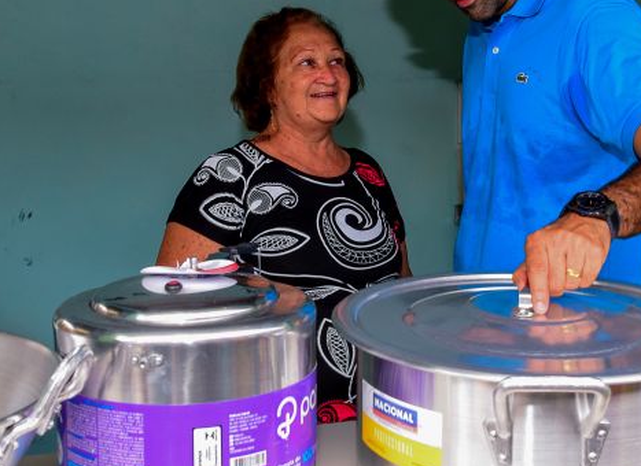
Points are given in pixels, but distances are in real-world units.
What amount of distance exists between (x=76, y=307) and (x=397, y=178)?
103 inches

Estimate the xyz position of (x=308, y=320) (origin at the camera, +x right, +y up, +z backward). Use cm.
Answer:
(-1, -8, -88)

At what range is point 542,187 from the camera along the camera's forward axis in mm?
1836

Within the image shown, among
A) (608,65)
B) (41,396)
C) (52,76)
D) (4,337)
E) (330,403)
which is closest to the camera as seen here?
(41,396)

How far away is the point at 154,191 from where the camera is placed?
3064mm

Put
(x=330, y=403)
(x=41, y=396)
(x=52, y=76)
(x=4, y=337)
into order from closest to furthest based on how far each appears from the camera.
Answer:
1. (x=41, y=396)
2. (x=4, y=337)
3. (x=330, y=403)
4. (x=52, y=76)

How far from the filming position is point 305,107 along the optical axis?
85.7 inches

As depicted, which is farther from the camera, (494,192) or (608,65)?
(494,192)

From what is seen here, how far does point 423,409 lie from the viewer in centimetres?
89

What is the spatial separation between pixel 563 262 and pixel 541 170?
0.79 metres

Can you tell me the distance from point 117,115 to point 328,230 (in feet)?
3.92

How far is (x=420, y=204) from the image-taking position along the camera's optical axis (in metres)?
3.45

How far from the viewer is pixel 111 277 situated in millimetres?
3037

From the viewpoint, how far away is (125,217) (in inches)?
119

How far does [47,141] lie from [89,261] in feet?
1.41

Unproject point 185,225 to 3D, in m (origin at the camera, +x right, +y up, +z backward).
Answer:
(-0.31, 0.02, -2.04)

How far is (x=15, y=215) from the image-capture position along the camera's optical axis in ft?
9.47

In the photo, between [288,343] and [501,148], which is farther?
[501,148]

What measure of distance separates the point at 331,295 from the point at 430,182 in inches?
58.7

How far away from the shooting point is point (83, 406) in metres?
0.83

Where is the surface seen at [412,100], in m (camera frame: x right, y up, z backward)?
(0.34, 0.50, -3.38)

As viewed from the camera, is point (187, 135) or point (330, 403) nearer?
point (330, 403)

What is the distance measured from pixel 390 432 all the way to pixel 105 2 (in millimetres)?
2334
